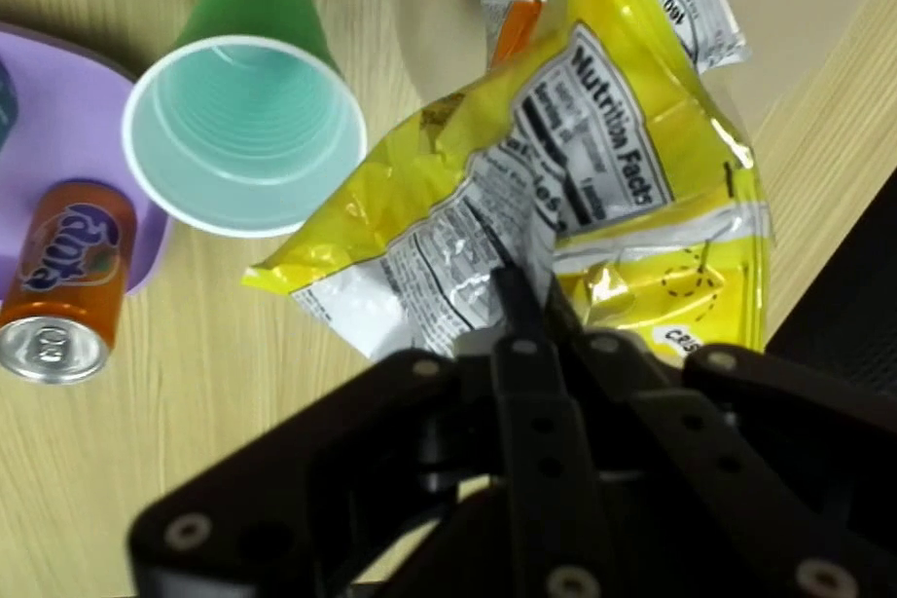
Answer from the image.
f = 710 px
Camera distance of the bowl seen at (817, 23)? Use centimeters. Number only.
33.3
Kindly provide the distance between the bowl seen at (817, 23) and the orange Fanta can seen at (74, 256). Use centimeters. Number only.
38.3
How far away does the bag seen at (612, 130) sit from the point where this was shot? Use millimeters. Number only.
149
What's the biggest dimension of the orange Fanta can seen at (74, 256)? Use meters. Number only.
0.119
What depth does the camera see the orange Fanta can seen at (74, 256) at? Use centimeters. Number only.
37.3
